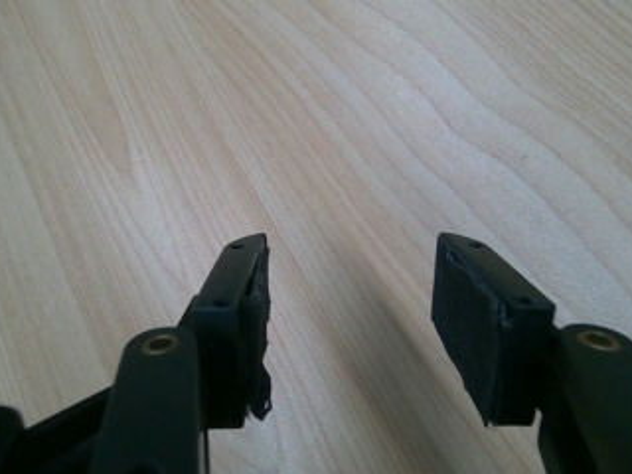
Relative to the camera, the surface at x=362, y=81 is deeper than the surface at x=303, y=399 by 26 millimetres.
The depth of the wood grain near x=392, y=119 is 153 millimetres.
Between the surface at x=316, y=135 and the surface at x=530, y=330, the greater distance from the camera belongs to the surface at x=316, y=135.
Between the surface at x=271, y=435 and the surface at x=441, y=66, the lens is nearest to the surface at x=271, y=435.
